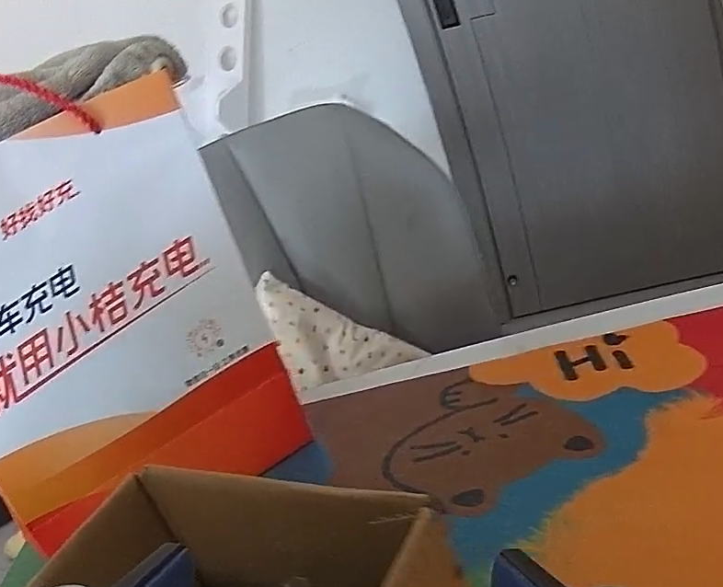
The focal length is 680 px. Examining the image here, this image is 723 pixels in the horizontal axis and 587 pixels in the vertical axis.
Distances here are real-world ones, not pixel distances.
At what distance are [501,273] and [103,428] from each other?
168.6 cm

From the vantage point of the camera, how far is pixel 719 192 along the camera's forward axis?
5.902 feet

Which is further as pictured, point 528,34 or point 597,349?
point 528,34

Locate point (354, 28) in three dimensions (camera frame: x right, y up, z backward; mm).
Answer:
(-14, 699, -1719)

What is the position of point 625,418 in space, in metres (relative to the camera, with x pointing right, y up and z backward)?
(0.158, -0.070, -0.382)

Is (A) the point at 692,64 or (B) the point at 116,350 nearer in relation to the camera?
(B) the point at 116,350

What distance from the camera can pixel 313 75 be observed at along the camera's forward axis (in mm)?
1776

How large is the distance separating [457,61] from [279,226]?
1038 mm

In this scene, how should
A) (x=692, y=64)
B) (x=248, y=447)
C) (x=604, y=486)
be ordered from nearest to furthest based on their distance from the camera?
(x=604, y=486) → (x=248, y=447) → (x=692, y=64)

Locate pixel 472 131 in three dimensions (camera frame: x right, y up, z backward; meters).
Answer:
(0.297, 0.441, -1.805)

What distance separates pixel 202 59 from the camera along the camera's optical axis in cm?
173.0

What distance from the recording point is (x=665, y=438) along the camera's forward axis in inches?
14.02

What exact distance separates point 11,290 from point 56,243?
0.116ft

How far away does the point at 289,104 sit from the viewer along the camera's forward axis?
1.805 meters

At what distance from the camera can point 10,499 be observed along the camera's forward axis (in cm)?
34.7

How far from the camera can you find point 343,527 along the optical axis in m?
0.250

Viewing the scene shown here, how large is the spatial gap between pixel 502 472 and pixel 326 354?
509 millimetres

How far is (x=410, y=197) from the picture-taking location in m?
0.910

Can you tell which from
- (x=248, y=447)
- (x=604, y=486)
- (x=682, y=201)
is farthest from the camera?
(x=682, y=201)

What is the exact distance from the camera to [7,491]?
34.6 cm

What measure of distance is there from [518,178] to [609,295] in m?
0.452

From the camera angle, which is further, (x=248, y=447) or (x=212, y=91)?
(x=212, y=91)

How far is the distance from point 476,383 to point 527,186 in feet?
4.863
